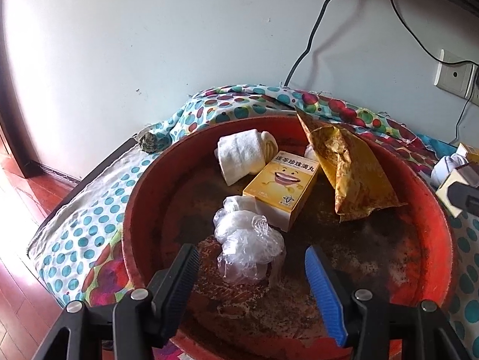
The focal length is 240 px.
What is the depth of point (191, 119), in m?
0.41
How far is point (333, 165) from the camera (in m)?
0.23
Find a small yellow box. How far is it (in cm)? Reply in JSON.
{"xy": [281, 188], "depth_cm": 22.2}
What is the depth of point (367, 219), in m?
0.23
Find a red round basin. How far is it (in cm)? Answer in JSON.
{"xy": [262, 334], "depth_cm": 14.5}
